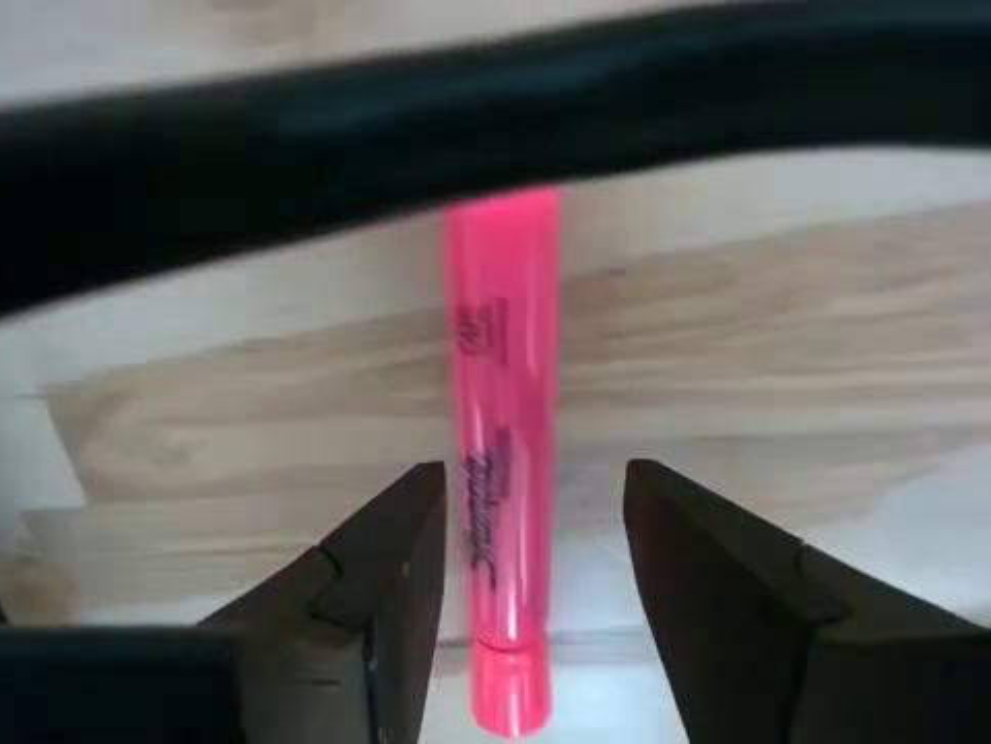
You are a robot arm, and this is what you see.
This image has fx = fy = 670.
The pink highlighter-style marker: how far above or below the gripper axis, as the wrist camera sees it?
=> 4 mm down.
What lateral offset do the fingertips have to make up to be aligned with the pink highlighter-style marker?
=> 7 mm to the left.
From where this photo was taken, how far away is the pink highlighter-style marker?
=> Approx. 117 mm.
